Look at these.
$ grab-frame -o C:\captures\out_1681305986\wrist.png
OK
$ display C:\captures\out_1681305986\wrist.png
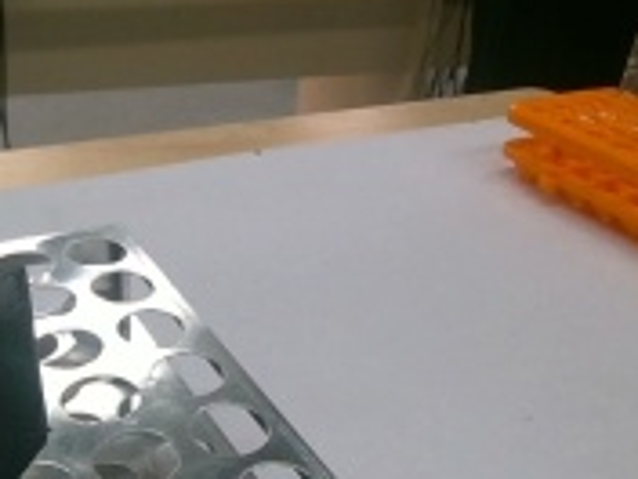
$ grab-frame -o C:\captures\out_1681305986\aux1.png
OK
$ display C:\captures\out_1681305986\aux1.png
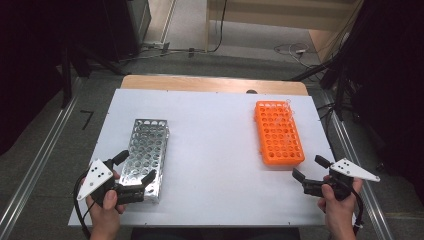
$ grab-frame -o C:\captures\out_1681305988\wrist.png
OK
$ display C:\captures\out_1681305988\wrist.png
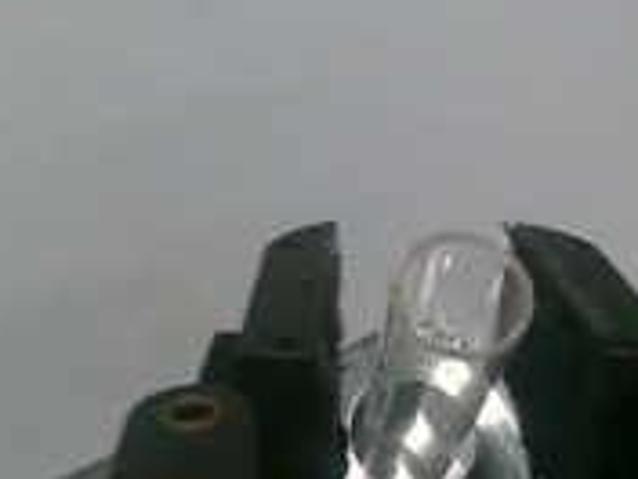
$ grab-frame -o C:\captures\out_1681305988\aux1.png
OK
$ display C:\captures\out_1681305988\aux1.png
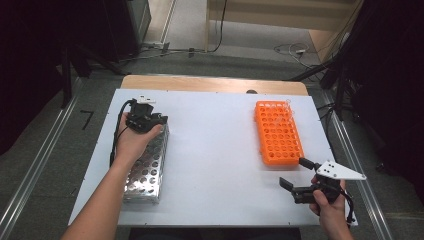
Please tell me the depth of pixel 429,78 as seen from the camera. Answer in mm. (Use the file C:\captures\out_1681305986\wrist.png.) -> 1985 millimeters
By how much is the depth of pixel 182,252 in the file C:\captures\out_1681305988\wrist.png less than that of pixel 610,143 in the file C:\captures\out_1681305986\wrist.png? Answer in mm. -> 276 millimeters
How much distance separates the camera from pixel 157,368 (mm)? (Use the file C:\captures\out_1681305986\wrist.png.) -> 209 millimeters
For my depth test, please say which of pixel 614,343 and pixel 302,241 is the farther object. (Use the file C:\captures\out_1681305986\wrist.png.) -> pixel 302,241
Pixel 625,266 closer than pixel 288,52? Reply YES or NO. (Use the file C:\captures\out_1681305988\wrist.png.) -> YES
